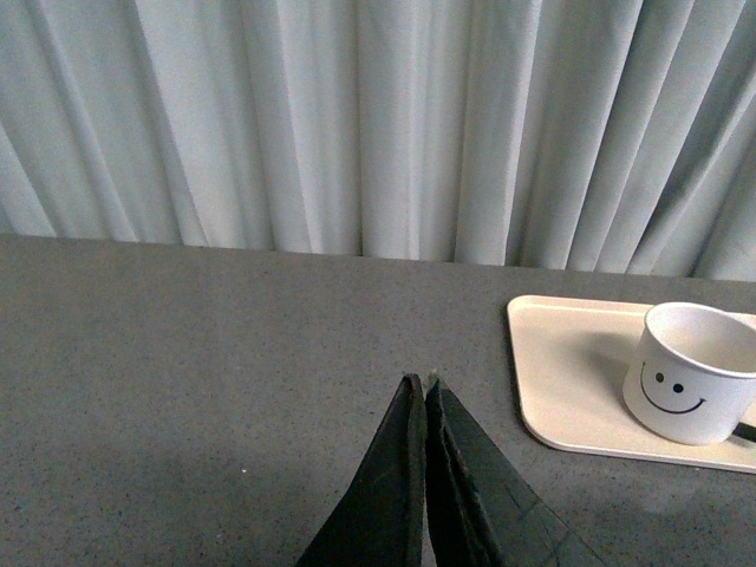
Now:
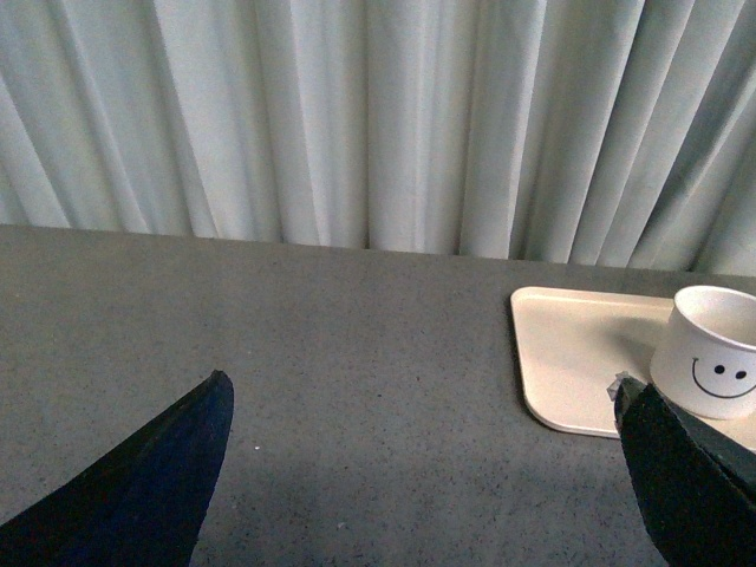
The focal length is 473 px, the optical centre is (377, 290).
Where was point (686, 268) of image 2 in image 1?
[686, 274]
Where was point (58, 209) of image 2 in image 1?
[44, 218]
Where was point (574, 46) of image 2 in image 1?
[571, 47]
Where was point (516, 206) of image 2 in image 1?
[512, 210]
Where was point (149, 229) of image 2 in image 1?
[137, 238]
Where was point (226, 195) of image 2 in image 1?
[215, 201]
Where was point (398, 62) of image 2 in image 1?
[389, 64]
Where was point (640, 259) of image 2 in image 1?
[639, 264]
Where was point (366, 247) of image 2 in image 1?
[359, 254]
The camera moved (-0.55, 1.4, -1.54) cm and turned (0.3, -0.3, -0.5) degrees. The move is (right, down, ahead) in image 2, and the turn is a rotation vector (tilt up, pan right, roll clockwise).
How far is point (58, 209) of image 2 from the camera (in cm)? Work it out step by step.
Match in image 1: (44, 218)
Lens distortion: small
With the camera's turn undone = (44, 218) rotated by (-0.3, 0.3, 0.5) degrees = (49, 218)
Shift in x = 49 - 58 = -9 px, too small to triangulate
Depth ≈ 72.3 cm
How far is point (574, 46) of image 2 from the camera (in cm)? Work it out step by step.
Match in image 1: (571, 47)
Lens distortion: small
With the camera's turn undone = (571, 47) rotated by (-0.3, 0.3, 0.5) degrees = (575, 51)
Shift in y = 51 - 46 = 5 px, too small to triangulate
Depth ≈ 51.7 cm
